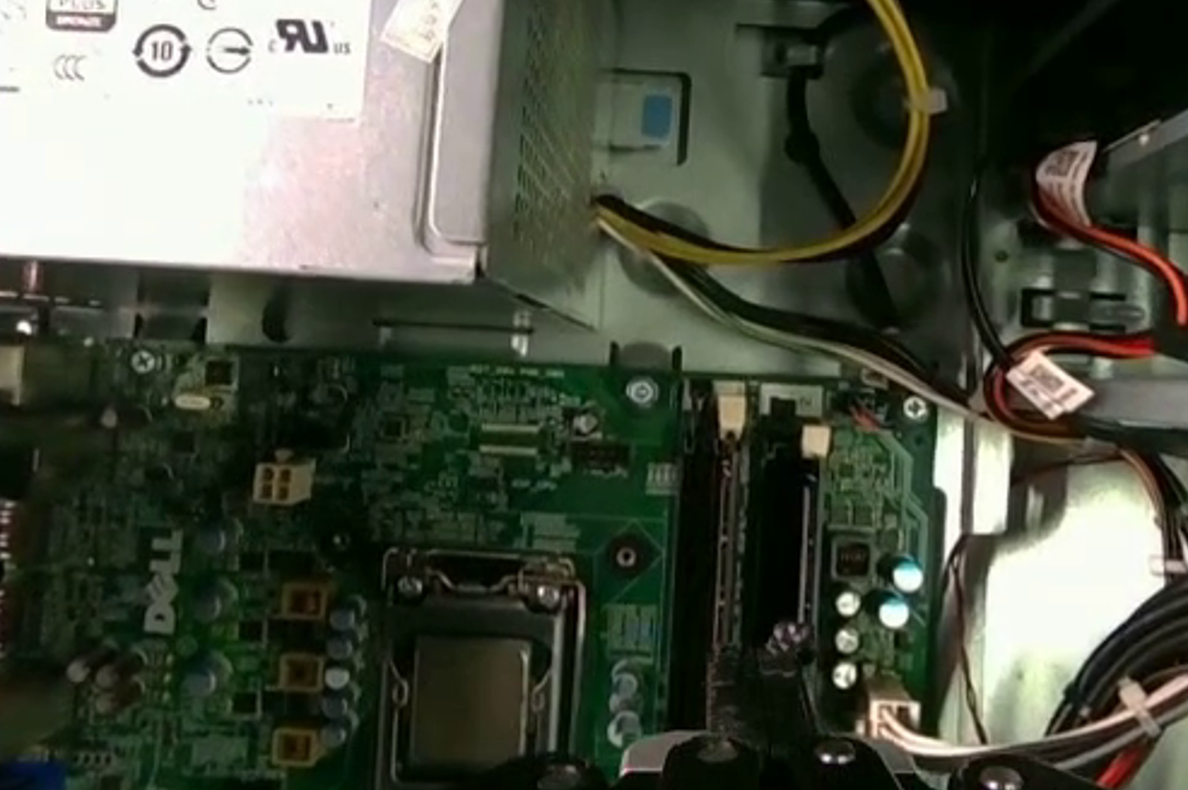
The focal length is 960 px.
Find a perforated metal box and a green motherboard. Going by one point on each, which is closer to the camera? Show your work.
Perforated metal box: pixel (254, 157), depth ≈ 11.4 cm
Green motherboard: pixel (324, 584), depth ≈ 24.5 cm
Comparison: 11.4 < 24.5
Answer: perforated metal box
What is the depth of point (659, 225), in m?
0.24
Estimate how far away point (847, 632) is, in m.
0.24
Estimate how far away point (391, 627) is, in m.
0.24
